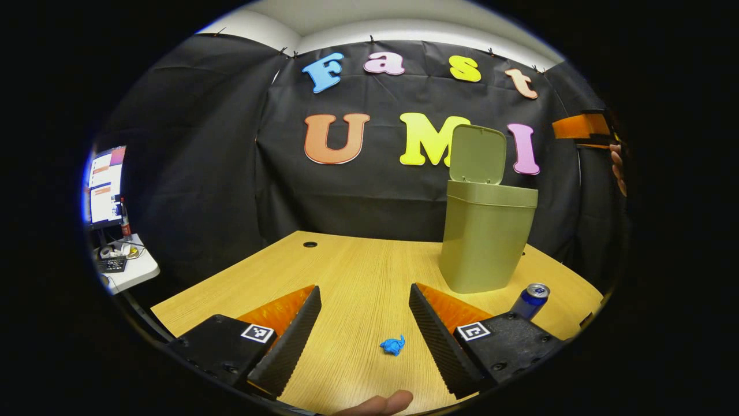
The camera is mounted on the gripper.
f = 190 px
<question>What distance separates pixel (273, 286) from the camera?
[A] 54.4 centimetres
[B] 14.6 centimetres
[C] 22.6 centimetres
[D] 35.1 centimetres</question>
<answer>D</answer>
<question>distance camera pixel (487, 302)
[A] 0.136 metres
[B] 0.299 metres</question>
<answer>B</answer>
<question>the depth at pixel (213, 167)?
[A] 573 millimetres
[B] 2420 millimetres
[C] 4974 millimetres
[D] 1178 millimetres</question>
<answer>A</answer>
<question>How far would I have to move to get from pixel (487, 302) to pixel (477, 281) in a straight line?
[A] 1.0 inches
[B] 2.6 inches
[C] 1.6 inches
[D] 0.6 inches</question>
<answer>B</answer>
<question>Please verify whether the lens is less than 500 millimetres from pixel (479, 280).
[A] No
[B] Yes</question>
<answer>B</answer>
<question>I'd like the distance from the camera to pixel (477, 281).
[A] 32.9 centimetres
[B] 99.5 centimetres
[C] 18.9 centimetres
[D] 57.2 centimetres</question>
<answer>A</answer>
